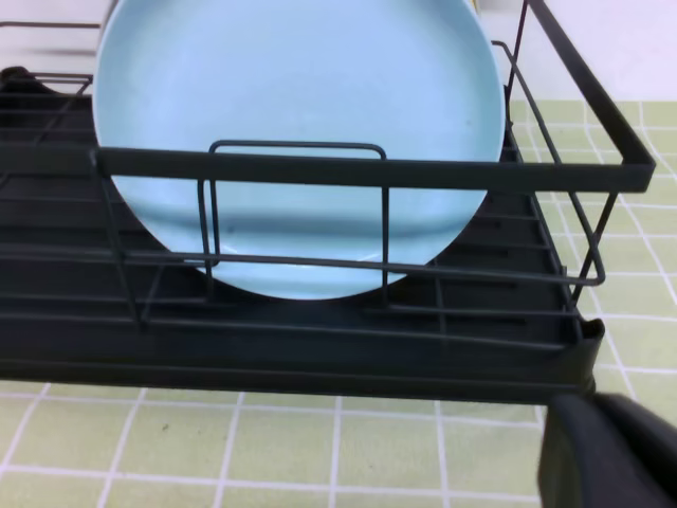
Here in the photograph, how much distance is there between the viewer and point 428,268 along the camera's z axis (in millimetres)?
337

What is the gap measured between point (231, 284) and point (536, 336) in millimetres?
172

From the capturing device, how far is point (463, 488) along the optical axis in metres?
0.299

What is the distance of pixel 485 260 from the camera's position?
402 millimetres

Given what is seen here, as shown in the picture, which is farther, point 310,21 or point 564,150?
point 564,150

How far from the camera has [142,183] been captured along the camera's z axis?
34.6 cm

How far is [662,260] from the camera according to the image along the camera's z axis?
43.4 centimetres

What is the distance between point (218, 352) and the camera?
33.6 centimetres

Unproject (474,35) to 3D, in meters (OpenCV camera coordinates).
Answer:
(0.070, -0.112, 0.307)

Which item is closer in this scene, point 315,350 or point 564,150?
point 315,350

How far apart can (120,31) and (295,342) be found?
6.86 inches

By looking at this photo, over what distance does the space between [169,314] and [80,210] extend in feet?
0.426

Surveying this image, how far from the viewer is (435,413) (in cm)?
33.1

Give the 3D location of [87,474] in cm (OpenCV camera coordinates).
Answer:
(-11.2, 9.4, 30.3)

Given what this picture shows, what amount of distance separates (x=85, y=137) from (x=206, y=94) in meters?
0.219

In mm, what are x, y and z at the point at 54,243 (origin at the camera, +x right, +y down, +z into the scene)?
(-172, -18, 410)

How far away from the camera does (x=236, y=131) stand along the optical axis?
0.341 metres

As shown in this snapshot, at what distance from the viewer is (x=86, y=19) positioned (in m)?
0.560

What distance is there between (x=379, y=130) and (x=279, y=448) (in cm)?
17.0

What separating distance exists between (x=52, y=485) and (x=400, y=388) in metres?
0.173
